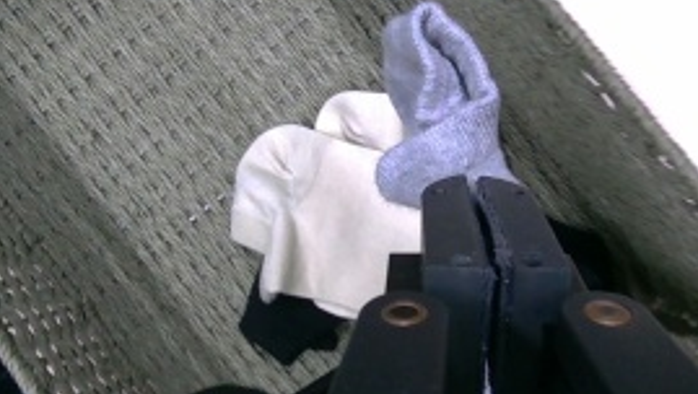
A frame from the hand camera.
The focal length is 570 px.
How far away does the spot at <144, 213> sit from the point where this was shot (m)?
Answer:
0.325
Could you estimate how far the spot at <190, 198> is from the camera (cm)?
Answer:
32.2
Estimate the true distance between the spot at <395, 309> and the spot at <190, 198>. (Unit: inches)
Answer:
10.4
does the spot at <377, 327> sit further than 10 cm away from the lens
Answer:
No
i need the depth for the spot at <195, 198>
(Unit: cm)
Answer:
32.1
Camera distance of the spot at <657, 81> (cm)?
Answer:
29.3
